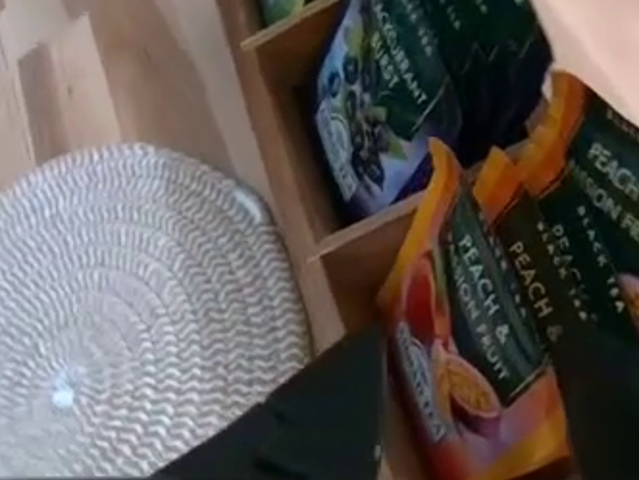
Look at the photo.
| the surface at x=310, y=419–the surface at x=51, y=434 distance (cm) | 20.3 |
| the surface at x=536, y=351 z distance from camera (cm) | 12.2 |
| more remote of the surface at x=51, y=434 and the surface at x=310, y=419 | surface at x=51, y=434 |
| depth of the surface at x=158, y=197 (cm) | 25.9 |
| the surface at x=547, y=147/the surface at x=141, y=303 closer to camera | surface at x=547, y=147 |
